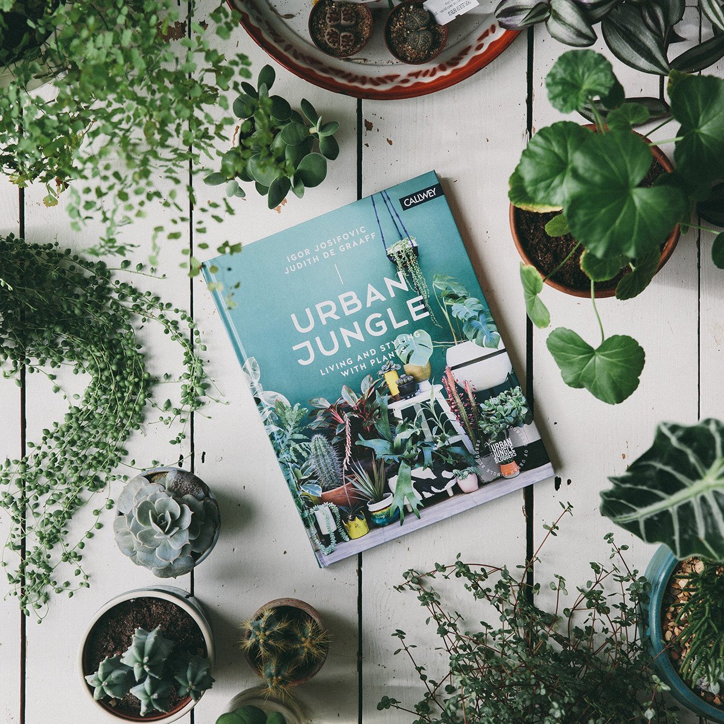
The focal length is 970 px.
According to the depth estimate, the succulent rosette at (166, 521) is 0.72 meters from the camera.
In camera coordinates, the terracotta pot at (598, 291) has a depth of 0.74 meters.
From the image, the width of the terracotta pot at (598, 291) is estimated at 0.13 meters.
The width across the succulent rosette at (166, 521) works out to 0.08 meters.
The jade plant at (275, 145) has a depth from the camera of 0.75 meters.
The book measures 0.20 meters across.
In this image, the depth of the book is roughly 0.78 meters.
